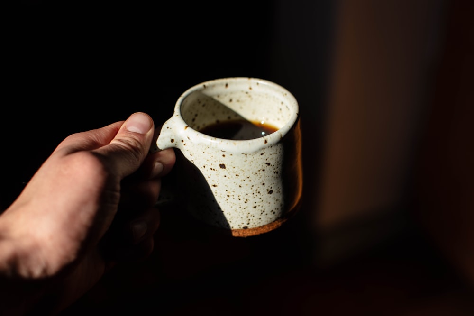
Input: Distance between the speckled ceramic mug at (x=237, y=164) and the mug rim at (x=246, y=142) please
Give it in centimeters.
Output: approx 1.6 cm
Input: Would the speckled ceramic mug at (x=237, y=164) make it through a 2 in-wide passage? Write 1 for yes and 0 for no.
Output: 0
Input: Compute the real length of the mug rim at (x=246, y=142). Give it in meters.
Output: It comes to about 0.079 m.
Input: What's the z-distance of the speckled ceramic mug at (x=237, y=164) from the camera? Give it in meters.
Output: I'd say 0.385 m.
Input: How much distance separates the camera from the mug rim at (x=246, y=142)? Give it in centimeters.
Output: The depth is 37.8 cm.
